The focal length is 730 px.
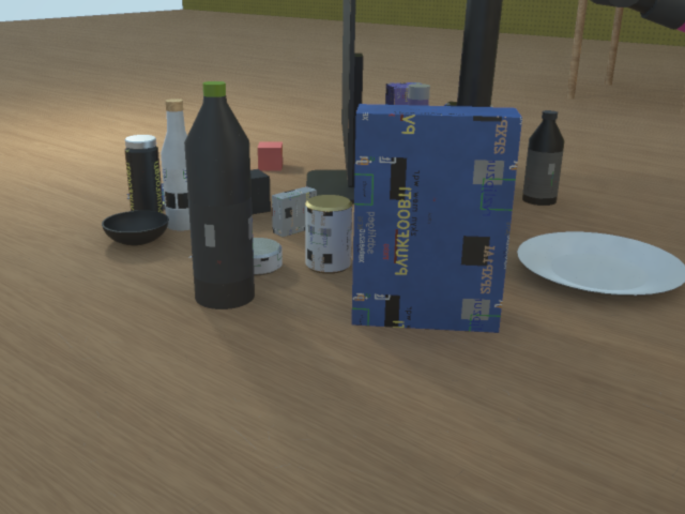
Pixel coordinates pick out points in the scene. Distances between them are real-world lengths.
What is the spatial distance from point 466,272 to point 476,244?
4.1 cm

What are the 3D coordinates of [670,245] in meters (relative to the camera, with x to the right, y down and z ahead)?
(0.574, -0.020, 1.299)

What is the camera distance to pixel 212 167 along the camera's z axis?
96.2 centimetres

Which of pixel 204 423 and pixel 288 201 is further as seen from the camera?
pixel 288 201

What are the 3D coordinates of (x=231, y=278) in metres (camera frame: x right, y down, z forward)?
(-0.156, 0.031, 1.027)

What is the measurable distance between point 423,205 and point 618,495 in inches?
15.89

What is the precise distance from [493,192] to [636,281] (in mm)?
371

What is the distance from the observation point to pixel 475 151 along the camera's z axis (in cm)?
89.9

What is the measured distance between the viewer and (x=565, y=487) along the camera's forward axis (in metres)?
0.706

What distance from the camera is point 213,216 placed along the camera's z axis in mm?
988

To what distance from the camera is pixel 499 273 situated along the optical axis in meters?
0.957

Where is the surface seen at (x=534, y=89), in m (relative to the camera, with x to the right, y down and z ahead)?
(0.721, -0.629, 2.773)

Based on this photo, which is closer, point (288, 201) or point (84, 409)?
point (84, 409)

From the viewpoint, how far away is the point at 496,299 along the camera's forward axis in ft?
3.187

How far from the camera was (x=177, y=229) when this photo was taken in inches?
52.46

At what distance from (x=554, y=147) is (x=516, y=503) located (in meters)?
0.921

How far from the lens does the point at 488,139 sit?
0.892 meters

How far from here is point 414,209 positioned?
933mm

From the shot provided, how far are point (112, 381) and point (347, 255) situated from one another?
17.24 inches

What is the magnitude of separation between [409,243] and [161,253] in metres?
0.483
